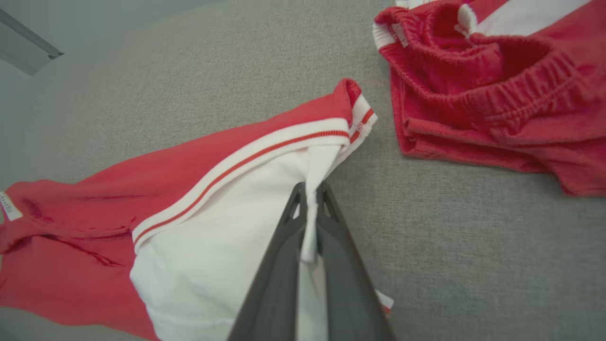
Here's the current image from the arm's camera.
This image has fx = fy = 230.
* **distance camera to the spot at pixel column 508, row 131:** 0.10 m
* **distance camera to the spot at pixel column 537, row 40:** 0.10 m
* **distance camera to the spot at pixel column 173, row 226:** 0.14 m
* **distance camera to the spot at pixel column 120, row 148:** 0.24 m
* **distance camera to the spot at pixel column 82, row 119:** 0.29 m
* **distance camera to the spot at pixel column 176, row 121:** 0.23 m
